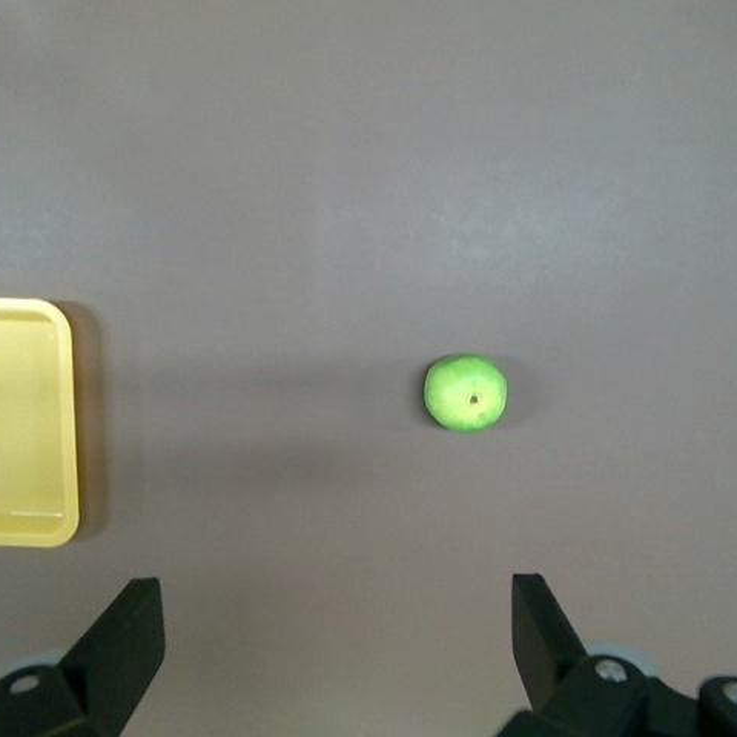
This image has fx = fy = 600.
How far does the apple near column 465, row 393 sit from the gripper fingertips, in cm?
39
